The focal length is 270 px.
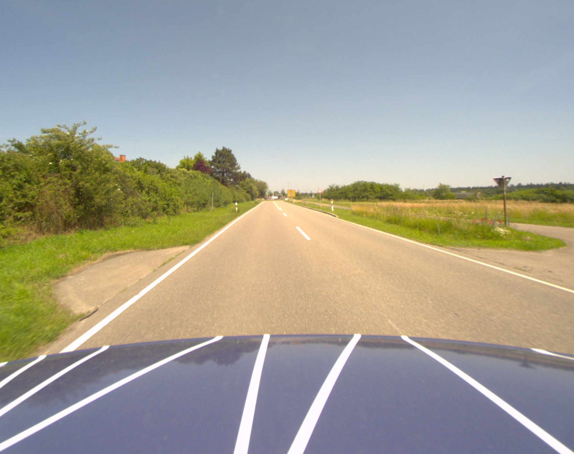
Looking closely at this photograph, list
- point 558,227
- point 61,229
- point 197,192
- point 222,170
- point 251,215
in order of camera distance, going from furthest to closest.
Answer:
point 222,170 → point 197,192 → point 251,215 → point 558,227 → point 61,229

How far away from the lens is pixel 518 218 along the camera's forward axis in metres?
17.9

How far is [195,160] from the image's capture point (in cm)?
5823

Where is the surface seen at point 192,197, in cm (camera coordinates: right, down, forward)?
(-975, -303, 2645)

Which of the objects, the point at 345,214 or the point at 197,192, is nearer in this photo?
the point at 345,214

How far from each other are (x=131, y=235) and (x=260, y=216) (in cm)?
1257

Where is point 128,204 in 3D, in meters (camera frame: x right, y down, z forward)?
(-8.62, -1.21, 13.75)

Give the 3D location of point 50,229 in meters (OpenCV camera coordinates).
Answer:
(-9.13, 0.13, 9.68)

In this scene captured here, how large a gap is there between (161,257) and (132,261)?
76cm

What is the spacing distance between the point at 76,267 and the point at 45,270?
0.64m

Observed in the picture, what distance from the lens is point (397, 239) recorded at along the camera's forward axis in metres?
11.1

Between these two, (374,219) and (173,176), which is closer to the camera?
(374,219)

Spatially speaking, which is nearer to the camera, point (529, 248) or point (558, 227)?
point (529, 248)

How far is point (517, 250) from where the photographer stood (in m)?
9.18

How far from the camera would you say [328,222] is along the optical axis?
57.7 feet

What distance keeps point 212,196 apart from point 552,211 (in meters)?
30.7

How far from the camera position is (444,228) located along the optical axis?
1166 centimetres

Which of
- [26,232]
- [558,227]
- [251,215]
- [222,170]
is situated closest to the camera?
[26,232]

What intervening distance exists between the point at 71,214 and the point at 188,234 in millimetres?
5192

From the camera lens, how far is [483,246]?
10.1m

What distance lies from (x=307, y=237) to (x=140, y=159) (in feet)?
85.9

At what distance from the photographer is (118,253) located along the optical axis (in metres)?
7.81

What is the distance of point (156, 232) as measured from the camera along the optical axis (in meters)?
12.1
